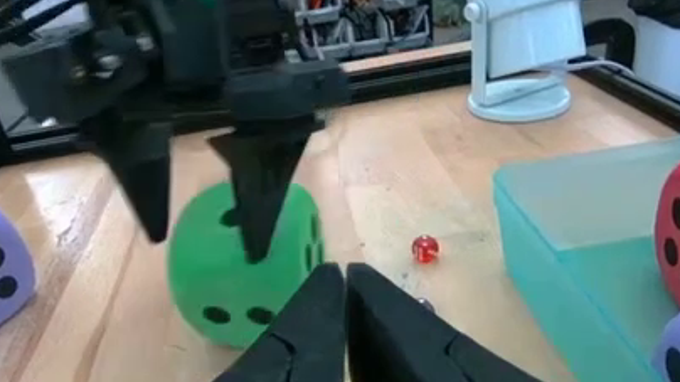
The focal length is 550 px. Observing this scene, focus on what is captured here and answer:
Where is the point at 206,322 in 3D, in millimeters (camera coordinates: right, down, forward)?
(-81, 79, 321)

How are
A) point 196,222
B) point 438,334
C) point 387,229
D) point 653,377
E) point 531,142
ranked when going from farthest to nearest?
point 531,142 > point 387,229 > point 196,222 > point 653,377 > point 438,334

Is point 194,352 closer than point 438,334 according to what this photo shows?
No

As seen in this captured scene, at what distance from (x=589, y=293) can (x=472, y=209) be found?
0.191 meters

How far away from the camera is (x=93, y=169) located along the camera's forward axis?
2.025 ft

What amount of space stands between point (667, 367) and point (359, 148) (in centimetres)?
38.5

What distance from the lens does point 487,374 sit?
0.064m

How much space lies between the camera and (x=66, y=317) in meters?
0.382

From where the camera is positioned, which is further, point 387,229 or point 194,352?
point 387,229

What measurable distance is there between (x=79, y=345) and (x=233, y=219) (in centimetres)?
15.3

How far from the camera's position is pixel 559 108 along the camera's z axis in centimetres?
57.5

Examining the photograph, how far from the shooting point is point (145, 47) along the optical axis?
0.238 meters

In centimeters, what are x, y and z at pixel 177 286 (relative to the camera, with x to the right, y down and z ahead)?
(-9.6, 5.7, 31.3)

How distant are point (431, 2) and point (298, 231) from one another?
2118 mm

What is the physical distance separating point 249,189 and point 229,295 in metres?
0.072

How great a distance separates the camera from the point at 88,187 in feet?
1.879

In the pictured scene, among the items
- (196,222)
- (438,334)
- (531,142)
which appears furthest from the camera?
(531,142)

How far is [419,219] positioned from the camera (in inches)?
17.54

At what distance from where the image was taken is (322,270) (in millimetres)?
102

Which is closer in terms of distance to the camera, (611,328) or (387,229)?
(611,328)

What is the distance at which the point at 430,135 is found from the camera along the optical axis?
57.9 centimetres

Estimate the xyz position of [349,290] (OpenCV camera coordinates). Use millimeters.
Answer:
(1, 17, 92)

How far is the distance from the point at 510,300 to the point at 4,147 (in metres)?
0.618
